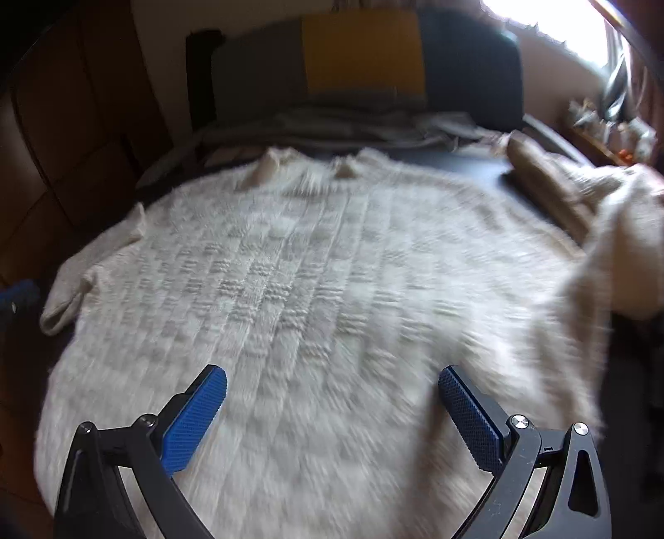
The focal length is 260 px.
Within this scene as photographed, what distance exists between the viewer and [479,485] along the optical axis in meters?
0.072

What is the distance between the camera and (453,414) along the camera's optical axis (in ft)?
0.293

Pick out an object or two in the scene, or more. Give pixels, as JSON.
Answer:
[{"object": "cream ribbed sweater", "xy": [299, 265]}]

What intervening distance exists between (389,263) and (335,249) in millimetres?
37

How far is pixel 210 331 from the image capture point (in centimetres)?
13.8

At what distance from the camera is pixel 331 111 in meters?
0.575

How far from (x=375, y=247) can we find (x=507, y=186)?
190 mm

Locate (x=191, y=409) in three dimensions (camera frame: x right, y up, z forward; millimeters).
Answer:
(-51, -44, 77)

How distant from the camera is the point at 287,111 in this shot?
597mm

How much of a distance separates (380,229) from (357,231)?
0.016 metres

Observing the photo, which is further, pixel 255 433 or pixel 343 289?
pixel 343 289

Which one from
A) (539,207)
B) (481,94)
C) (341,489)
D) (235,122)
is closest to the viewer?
(341,489)

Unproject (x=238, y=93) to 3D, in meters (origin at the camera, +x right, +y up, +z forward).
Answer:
(-0.330, 0.701, 0.671)

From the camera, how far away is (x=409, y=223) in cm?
17.3

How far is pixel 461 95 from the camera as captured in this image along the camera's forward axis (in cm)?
52.6

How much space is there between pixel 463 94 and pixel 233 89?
0.776 metres

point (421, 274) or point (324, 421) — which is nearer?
point (324, 421)

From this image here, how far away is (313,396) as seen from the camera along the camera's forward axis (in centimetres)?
11.0
